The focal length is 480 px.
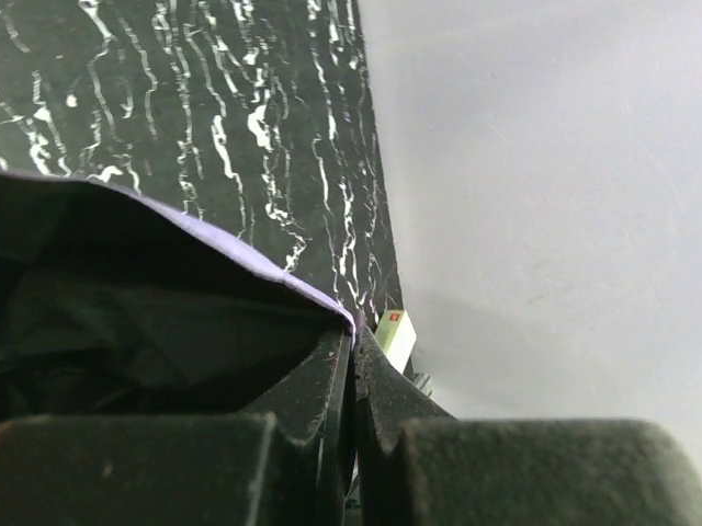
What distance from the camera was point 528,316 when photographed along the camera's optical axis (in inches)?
25.77

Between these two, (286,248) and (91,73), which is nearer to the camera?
(91,73)

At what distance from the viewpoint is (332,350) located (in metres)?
0.109

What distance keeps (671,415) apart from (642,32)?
474 mm

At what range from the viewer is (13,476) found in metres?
0.031

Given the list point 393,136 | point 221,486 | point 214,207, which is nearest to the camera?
point 221,486

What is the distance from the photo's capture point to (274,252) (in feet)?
1.515

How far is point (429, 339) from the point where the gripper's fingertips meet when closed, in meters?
0.612

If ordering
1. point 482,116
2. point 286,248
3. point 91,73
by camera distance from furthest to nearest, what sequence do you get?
point 482,116 → point 286,248 → point 91,73

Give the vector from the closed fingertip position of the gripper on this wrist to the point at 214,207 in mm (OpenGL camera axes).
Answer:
(-113, 65, -246)

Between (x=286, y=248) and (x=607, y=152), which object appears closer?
(x=286, y=248)

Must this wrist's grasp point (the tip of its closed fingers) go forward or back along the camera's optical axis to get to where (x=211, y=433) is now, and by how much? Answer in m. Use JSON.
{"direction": "back", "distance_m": 0.116}

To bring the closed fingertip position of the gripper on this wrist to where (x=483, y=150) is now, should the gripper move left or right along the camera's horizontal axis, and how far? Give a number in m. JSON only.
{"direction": "right", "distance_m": 0.171}

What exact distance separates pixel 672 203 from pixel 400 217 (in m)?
0.334

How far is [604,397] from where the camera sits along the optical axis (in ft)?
2.110

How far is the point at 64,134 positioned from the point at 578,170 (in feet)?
1.728

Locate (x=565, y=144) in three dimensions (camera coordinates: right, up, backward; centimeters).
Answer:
(25.7, 14.2, -56.2)

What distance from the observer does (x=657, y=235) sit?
547 millimetres

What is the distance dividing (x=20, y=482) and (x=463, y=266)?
669 millimetres

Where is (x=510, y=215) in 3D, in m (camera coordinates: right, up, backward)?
(0.210, 0.063, -0.620)

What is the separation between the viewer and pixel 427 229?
2.232 ft

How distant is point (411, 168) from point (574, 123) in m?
0.211

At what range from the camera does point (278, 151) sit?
466 mm

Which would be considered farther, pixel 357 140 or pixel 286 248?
pixel 357 140

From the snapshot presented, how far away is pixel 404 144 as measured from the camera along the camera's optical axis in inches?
25.76

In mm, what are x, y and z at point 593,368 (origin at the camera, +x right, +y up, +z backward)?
(331, -144, -637)

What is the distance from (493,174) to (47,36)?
0.493m
